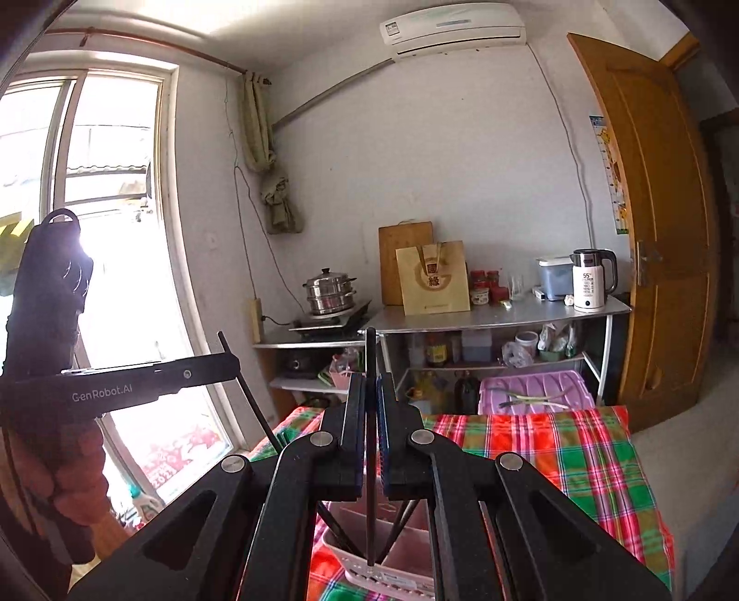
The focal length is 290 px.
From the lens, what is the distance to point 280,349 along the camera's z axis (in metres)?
1.622

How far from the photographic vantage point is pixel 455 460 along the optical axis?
68 mm

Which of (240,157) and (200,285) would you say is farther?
(240,157)

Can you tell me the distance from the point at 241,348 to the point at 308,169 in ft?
3.771

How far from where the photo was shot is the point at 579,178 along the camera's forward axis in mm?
1070

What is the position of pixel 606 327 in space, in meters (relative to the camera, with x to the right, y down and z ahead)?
(0.978, 0.068, 0.857)

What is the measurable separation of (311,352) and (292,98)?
1.686 m

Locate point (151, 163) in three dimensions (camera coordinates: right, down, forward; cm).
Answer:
(-113.8, -77.4, 102.4)

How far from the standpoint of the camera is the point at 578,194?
1101mm

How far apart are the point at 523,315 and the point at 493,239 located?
1.651 feet

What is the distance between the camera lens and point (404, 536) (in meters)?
0.222

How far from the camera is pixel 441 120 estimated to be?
1.269 metres

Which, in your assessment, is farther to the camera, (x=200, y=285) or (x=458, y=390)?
(x=458, y=390)

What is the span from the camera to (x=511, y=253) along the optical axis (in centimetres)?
133.6

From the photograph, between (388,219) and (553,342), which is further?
(388,219)

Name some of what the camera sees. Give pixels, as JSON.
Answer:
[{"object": "pink basket", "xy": [393, 578]}]

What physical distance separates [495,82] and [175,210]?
181.4 cm

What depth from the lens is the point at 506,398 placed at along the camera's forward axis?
114.4 centimetres
